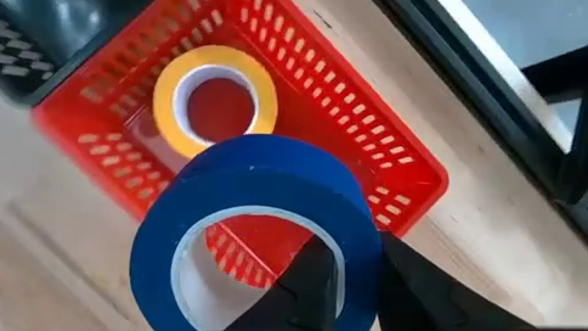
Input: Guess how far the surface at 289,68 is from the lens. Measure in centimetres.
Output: Its depth is about 22.1 cm.
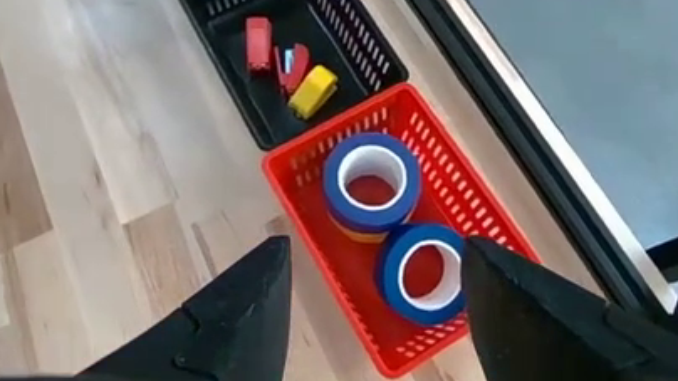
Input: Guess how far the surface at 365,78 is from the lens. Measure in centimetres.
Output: Its depth is about 41.5 cm.
